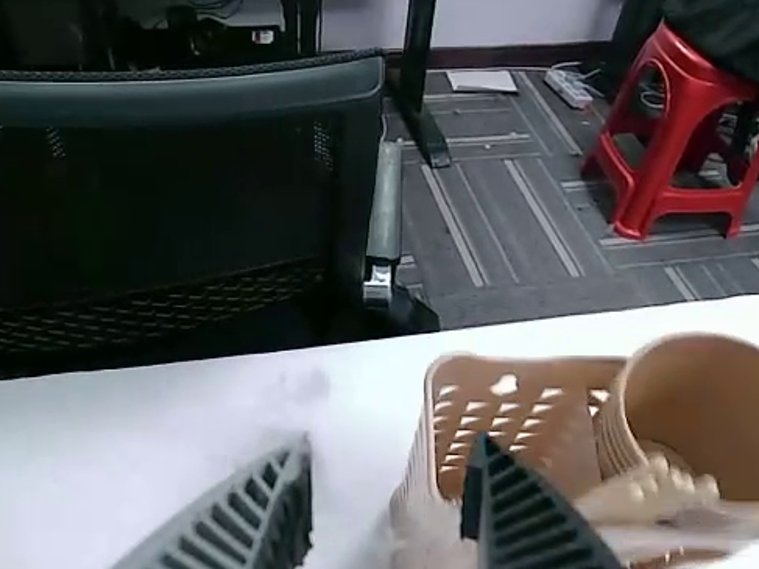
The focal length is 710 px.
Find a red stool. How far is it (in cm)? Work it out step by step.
Location: (683, 136)
Edges: (641, 239), (723, 71)
Apparent span = √((723 − 641)² + (239 − 71)²) = 187 px
Physical span ≈ 36.6 cm
Depth = focal length × physical span / apparent span = 710 × 36.6 / 187 = 139.0 cm
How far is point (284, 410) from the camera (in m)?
0.451
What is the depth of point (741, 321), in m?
0.506
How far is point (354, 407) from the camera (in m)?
0.455
